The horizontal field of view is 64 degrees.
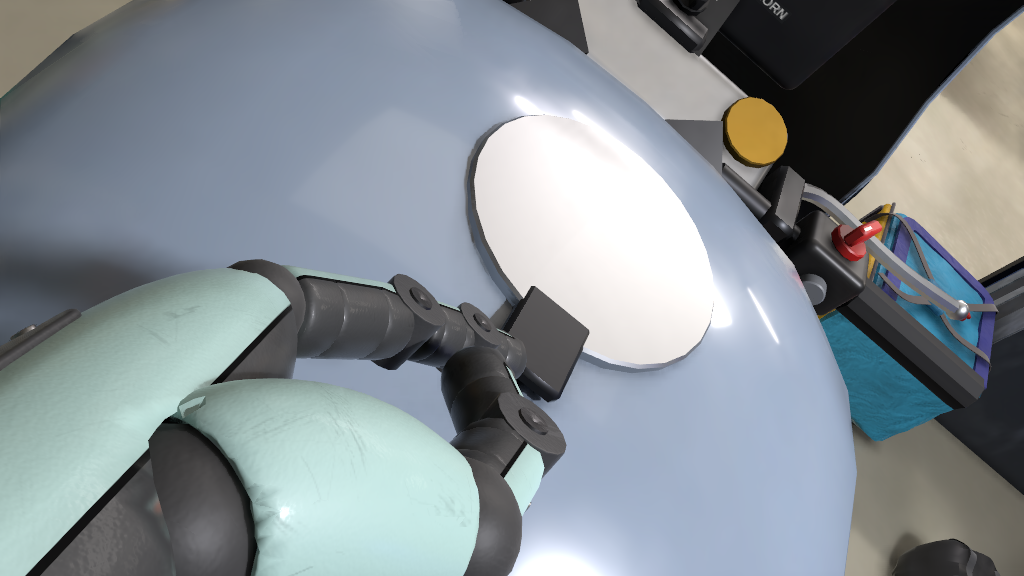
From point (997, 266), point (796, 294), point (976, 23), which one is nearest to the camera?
point (796, 294)

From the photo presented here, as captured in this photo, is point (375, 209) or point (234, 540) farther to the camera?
point (375, 209)

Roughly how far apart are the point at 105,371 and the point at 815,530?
0.881 feet

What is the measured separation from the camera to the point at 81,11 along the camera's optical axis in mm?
1585

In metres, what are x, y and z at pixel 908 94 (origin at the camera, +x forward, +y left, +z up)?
(0.747, -0.360, 0.176)

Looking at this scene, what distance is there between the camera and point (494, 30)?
0.328 m

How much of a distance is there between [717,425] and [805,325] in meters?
0.101

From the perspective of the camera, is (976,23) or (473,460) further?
(976,23)

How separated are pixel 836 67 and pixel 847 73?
0.073 feet

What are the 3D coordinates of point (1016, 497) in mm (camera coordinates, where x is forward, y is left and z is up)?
(2487, -1526, -634)

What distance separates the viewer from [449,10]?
32.3cm

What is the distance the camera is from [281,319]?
0.105 m

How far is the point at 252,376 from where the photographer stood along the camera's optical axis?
93 mm

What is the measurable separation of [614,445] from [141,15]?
0.212m

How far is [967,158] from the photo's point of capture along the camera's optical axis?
145.36 inches

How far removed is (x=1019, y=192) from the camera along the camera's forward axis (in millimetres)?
3827

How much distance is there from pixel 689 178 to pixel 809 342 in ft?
0.275

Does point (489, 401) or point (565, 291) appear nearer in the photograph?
point (489, 401)

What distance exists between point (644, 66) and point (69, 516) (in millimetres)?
582

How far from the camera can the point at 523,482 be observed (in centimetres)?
11.6

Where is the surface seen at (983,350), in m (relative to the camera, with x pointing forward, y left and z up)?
(2.077, -1.191, -0.158)

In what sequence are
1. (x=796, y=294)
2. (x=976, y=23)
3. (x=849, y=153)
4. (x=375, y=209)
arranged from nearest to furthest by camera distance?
(x=375, y=209)
(x=796, y=294)
(x=976, y=23)
(x=849, y=153)

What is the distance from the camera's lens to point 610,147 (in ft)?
0.994
